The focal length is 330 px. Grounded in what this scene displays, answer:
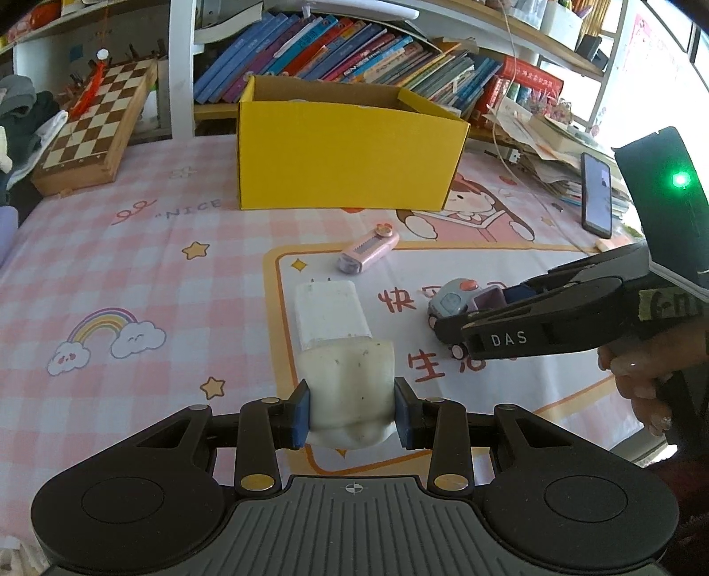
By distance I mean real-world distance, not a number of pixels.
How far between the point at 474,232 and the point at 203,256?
0.969ft

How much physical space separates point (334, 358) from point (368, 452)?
0.07 meters

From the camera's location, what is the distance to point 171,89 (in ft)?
1.31

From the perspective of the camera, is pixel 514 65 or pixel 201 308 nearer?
pixel 201 308

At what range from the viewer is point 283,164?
0.30 m

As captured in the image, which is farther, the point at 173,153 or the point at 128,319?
the point at 173,153

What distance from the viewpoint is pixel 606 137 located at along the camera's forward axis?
0.61m

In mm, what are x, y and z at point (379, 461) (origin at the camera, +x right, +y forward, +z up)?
(14, 172, -88)

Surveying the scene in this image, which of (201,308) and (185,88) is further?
(185,88)

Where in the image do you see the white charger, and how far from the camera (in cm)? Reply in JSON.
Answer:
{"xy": [330, 315], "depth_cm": 20.8}

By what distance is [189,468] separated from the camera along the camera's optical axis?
60 mm

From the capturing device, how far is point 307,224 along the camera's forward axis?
32.1 centimetres

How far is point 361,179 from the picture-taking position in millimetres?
330

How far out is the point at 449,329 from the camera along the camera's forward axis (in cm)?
21.4

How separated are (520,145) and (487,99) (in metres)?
0.21

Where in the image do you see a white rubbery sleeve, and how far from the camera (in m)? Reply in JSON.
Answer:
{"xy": [348, 390], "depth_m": 0.135}

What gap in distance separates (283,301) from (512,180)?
20.29 inches

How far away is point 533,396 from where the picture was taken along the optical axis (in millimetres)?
217

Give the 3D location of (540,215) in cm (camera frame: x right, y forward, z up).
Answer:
(29.4, 45.5, 14.3)
